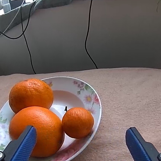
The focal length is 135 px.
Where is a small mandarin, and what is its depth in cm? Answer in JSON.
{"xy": [78, 122], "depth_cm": 14.5}
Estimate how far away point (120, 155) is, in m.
0.154
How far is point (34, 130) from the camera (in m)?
0.112
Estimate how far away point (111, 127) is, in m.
0.190
